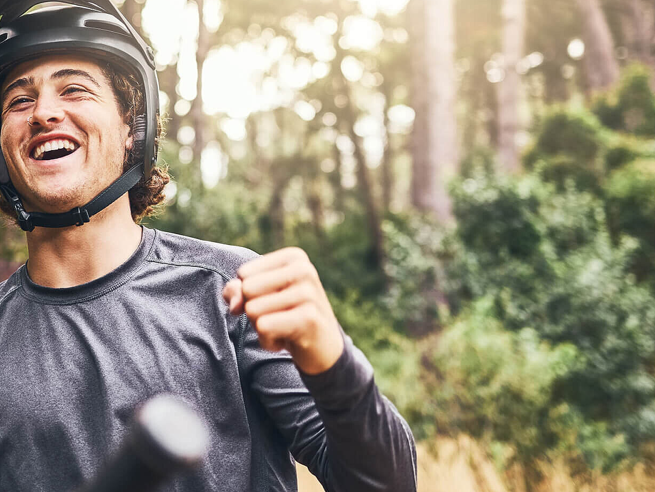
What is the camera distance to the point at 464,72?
29.7 m

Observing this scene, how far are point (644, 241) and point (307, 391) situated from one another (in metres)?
9.45

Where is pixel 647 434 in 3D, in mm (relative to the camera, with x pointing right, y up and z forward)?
(3142, -1858, 7693)

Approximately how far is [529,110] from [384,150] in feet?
20.7

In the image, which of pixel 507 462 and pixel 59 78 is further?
pixel 507 462

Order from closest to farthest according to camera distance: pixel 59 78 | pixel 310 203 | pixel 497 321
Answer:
pixel 59 78 → pixel 497 321 → pixel 310 203

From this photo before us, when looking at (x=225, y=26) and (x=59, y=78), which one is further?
(x=225, y=26)

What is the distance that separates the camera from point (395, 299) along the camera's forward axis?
11.9m

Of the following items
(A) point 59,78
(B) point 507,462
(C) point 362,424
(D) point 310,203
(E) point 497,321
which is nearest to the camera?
(C) point 362,424

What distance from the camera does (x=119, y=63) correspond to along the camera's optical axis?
7.23 feet

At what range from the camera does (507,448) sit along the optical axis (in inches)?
263

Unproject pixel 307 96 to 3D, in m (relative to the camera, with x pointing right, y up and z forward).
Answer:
(-0.74, 5.52, 28.25)

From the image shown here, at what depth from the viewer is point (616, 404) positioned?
7860mm

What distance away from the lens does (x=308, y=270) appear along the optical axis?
1.26 metres

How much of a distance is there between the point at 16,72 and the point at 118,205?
481 mm

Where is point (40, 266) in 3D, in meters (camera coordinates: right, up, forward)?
(-0.79, -0.06, 2.05)

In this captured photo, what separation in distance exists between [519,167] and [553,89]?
15720 millimetres

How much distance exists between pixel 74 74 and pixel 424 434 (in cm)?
615

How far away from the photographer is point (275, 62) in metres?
28.6

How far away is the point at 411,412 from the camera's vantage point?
7790 millimetres

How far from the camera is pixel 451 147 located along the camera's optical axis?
1389 centimetres

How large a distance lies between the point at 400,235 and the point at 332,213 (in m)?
25.5

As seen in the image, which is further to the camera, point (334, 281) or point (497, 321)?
point (334, 281)
